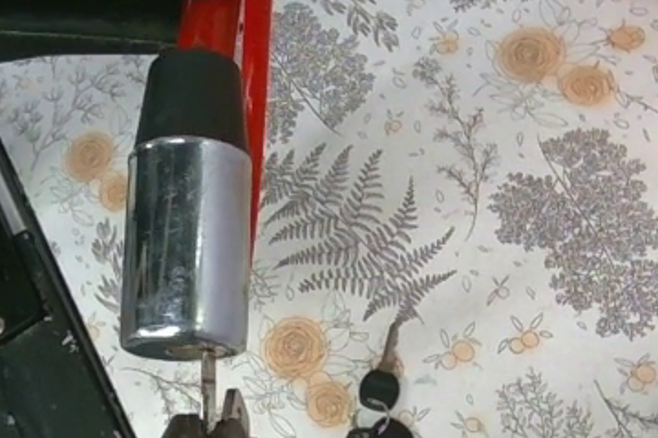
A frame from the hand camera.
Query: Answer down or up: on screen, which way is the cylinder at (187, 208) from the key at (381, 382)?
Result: up
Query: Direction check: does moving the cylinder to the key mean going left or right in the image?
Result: right
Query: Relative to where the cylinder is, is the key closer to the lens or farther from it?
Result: farther
